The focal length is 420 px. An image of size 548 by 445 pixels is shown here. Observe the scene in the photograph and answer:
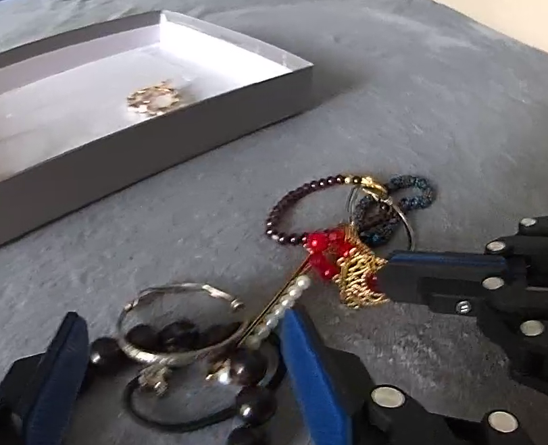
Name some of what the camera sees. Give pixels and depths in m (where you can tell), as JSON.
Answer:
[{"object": "grey tray", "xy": [79, 188], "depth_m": 0.188}, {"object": "pearl pin", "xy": [282, 302]}, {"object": "silver bangle", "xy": [180, 302]}]

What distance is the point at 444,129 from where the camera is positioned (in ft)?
1.050

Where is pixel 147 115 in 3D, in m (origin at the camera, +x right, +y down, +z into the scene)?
(-0.085, -0.074, 0.270)

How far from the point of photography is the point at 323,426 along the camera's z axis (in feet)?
0.268

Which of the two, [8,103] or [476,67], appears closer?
[8,103]

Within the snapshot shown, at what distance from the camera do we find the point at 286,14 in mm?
536

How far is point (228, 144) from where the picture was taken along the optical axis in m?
0.259

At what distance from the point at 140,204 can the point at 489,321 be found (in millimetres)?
170

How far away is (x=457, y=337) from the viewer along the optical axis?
16.9 cm

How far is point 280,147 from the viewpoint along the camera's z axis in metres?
0.265

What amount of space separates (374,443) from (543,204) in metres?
0.265

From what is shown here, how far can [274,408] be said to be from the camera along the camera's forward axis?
13.1cm

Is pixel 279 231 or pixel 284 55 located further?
pixel 284 55

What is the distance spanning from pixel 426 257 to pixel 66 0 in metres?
0.652

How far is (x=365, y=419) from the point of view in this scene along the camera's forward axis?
77mm

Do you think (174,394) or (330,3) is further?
(330,3)

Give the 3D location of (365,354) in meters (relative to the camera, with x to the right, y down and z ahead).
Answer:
(0.038, 0.052, 0.159)

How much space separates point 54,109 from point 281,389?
0.252 m
